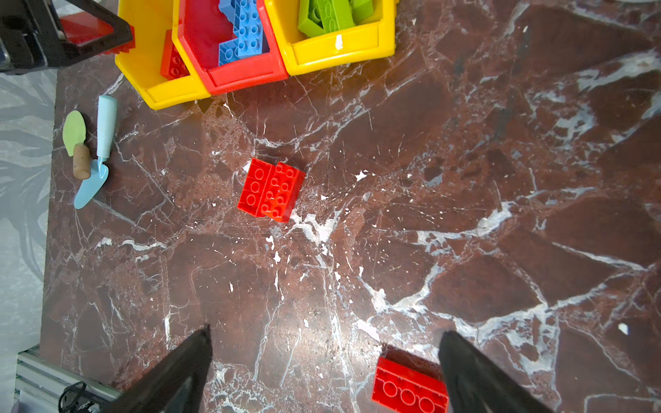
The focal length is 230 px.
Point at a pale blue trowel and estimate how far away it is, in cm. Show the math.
Location: (93, 184)
Endpoints: (87, 202), (113, 97)
Apparent size = sqrt((113 - 87)**2 + (202 - 97)**2) = 108 px
Physical size ~ 18.3 cm
Distance = focal length * physical size / apparent size = 230 * 18.3 / 108 = 39.0 cm
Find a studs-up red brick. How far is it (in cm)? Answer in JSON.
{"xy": [272, 187], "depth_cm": 28.6}
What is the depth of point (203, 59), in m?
0.30
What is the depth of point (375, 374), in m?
0.23
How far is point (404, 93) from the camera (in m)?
0.25
